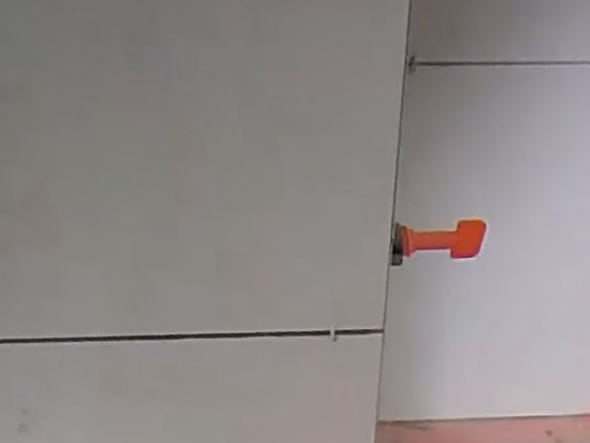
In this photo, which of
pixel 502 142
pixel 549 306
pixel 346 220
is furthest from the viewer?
pixel 549 306

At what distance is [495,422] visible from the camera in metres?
0.854

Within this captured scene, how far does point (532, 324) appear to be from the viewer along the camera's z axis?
0.838 meters

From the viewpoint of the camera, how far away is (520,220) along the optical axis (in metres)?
0.780

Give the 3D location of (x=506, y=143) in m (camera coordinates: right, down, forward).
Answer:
(0.199, -0.073, 0.723)

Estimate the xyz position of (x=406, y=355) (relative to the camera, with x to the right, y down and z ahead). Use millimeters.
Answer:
(125, 149, 857)

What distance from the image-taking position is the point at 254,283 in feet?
1.469

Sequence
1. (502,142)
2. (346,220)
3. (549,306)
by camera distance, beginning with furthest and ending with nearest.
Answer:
(549,306)
(502,142)
(346,220)

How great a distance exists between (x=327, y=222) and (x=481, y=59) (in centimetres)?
32.4

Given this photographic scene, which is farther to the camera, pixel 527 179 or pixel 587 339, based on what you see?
pixel 587 339

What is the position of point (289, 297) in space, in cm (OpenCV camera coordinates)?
(-0.3, 4.5, 45.1)

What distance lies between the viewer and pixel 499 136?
719 mm

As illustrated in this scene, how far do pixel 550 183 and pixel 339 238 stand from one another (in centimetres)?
40.5

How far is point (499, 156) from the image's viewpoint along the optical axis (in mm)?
731

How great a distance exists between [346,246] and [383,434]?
0.454 meters

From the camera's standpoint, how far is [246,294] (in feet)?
1.483

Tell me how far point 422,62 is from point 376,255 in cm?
28.9

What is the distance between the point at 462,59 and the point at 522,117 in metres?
0.091

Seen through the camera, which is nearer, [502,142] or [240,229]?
[240,229]

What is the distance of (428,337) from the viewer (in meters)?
0.850

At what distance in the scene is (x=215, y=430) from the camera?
343 millimetres

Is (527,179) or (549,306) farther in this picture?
(549,306)

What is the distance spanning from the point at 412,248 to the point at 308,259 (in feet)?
0.258
